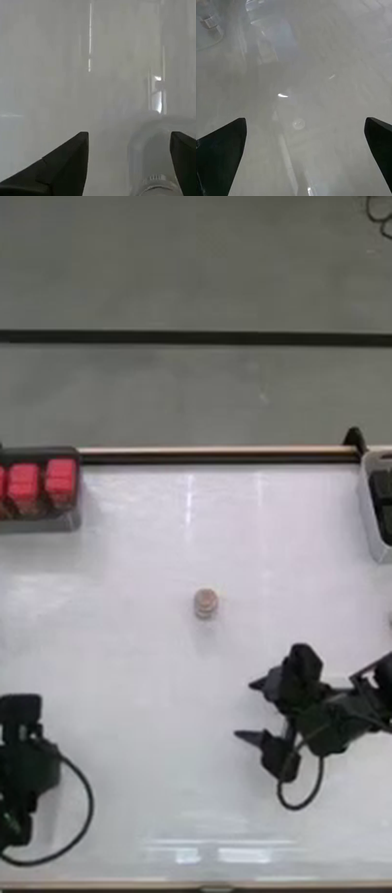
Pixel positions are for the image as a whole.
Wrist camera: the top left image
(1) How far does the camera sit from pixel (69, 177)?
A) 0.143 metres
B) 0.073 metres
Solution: B
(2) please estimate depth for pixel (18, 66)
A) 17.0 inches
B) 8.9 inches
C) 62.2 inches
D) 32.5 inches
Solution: B
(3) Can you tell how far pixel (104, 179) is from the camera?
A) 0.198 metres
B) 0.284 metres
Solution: A
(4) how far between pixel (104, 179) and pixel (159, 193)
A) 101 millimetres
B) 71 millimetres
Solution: B
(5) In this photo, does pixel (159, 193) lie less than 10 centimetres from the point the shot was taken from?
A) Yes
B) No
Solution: B
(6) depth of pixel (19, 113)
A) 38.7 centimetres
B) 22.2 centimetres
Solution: B
